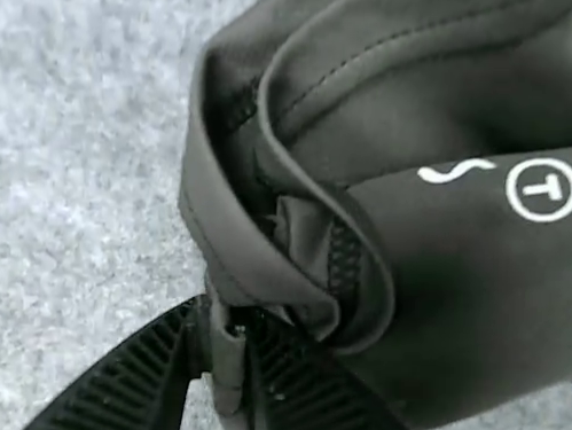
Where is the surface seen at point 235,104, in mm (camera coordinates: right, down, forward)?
(-10, -22, 104)

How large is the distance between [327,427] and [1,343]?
0.085 metres

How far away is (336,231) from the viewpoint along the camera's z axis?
10.9 cm

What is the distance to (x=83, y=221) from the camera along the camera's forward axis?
0.115m

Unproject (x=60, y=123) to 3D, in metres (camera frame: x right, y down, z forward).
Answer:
(-0.048, -0.019, 0.107)

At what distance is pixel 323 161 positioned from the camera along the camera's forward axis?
11.0 centimetres

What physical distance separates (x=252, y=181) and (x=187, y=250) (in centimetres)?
2.4

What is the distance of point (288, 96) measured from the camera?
102mm

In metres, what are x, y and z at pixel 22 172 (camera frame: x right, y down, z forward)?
(-0.058, -0.009, 0.110)

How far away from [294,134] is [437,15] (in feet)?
0.111

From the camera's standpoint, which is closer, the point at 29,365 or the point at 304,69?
the point at 304,69

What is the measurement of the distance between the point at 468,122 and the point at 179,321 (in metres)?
0.075

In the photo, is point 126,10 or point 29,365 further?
point 29,365

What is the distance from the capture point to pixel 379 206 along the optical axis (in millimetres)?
111

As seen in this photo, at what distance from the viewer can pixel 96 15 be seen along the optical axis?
10.1 centimetres

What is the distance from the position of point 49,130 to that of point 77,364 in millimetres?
58

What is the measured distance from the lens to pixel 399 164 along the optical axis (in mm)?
112

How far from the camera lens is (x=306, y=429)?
85 mm

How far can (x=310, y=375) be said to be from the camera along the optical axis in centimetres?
9.8

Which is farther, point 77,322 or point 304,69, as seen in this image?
point 77,322

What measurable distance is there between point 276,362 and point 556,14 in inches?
3.35
